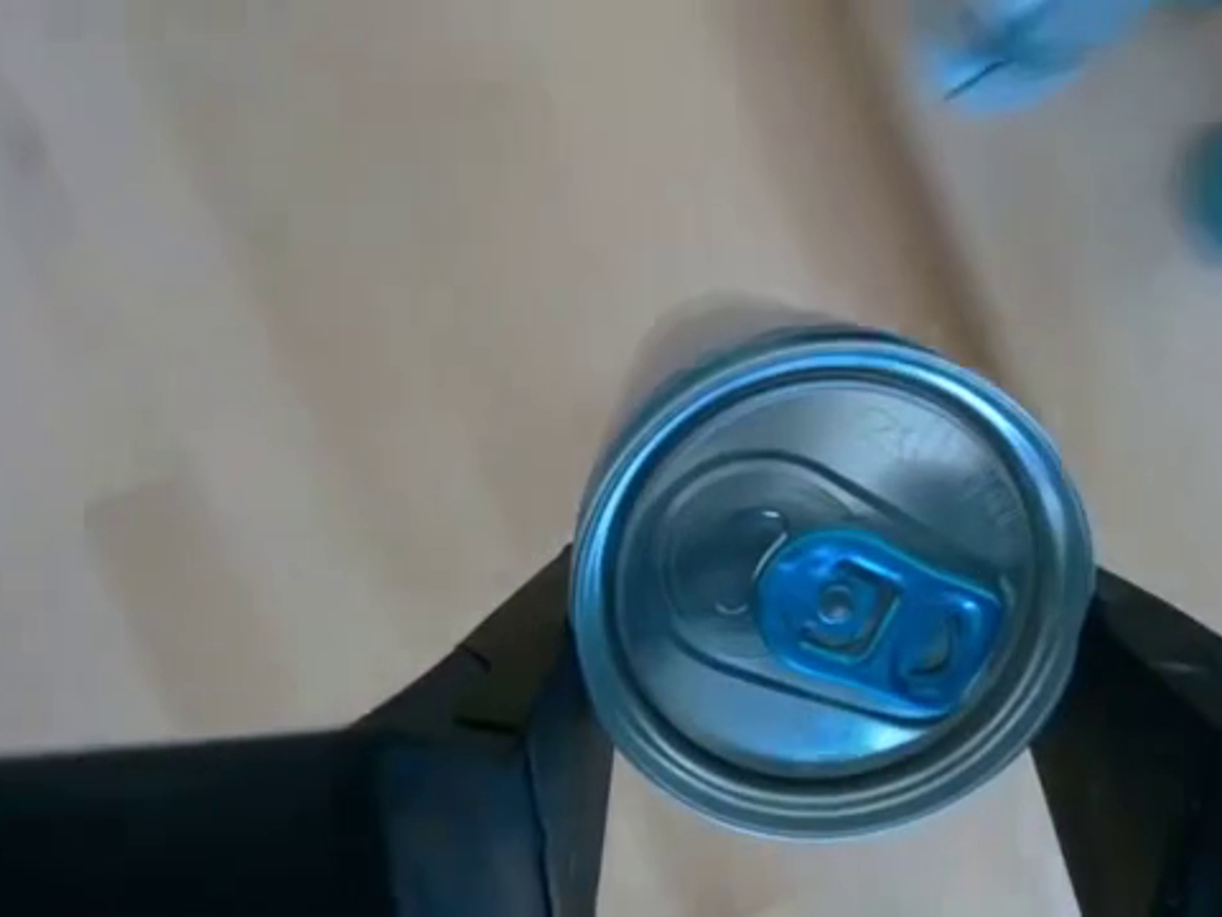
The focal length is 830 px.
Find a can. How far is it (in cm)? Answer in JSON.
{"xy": [833, 571], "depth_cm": 8.0}
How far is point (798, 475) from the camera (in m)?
0.079
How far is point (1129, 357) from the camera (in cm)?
26.6
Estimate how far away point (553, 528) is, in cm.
30.3
